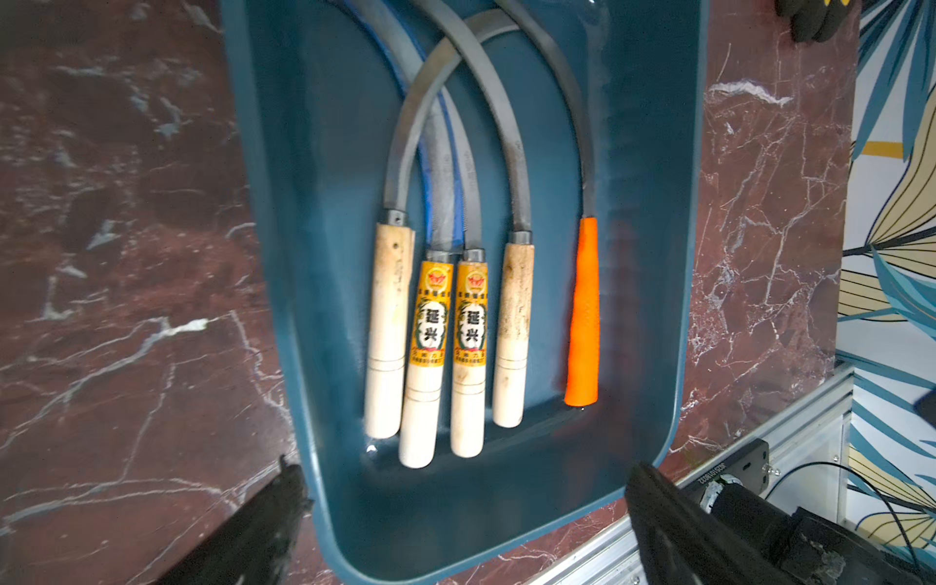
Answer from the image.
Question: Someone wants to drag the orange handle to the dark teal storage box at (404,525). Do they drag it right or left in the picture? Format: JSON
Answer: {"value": "left"}

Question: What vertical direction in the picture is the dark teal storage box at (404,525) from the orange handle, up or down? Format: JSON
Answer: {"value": "down"}

